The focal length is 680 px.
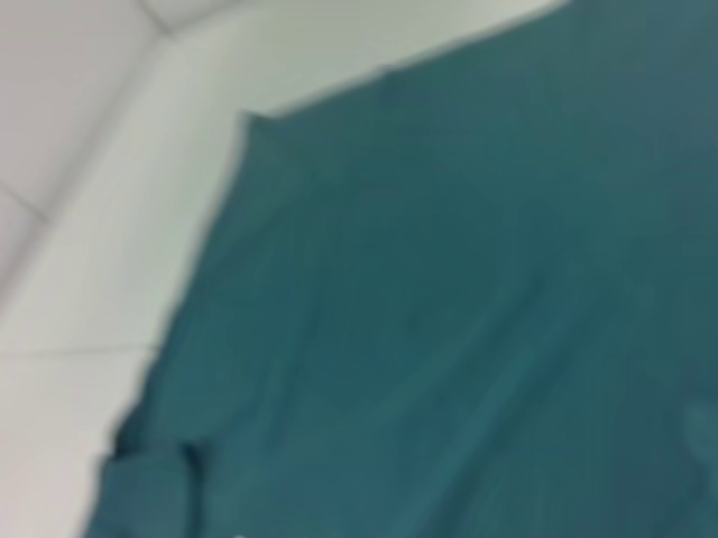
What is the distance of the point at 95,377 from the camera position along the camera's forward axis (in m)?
0.645

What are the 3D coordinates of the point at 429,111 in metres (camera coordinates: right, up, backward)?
(0.058, 0.145, -0.615)

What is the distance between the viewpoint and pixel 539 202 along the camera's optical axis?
18.56 inches

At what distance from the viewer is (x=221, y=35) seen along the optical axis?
3.389 feet

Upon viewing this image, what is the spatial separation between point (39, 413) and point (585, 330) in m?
0.527

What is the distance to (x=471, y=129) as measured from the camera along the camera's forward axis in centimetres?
56.6

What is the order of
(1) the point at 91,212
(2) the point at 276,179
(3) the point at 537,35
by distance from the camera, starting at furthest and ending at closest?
(1) the point at 91,212 > (2) the point at 276,179 > (3) the point at 537,35

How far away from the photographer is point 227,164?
768mm

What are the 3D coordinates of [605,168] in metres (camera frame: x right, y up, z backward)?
(0.161, 0.069, -0.458)

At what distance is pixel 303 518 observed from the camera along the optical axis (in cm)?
41.7

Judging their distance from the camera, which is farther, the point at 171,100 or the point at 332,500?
the point at 171,100

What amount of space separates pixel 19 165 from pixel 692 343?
2.638 feet

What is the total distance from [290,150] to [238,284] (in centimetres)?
17.3

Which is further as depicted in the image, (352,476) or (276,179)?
(276,179)

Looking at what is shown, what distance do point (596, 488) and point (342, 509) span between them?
150mm

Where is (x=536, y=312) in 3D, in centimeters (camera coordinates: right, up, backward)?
(10.5, -2.4, -41.6)

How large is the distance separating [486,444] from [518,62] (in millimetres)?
354

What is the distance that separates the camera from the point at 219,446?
1.619 feet

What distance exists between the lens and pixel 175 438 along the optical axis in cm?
52.5

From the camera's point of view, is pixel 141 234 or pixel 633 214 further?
pixel 141 234

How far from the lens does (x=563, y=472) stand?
344 millimetres

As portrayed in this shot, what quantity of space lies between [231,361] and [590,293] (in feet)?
0.942

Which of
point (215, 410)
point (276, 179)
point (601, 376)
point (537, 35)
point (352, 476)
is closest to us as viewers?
point (601, 376)
